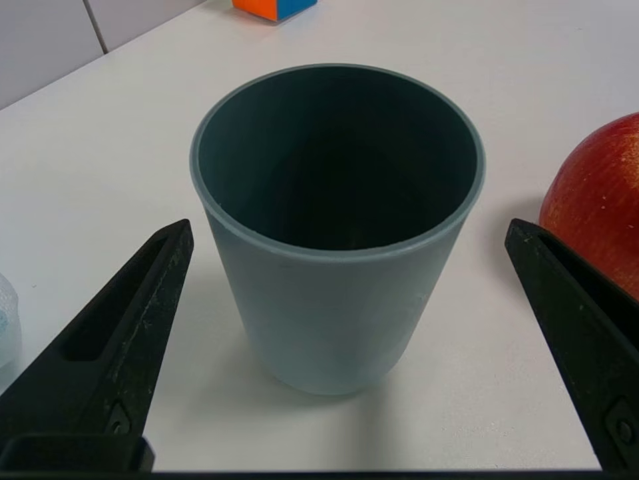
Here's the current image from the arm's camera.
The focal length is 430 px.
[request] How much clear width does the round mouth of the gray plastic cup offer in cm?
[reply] Roughly 6 centimeters.
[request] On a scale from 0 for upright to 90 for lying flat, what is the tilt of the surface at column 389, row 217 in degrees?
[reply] Roughly 1 degree.
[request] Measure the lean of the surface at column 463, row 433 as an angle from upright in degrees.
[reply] Roughly 90 degrees.
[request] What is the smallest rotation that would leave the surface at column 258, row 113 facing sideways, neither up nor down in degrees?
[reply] Roughly 3 degrees.
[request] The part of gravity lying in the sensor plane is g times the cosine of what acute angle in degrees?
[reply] Roughly 52 degrees.
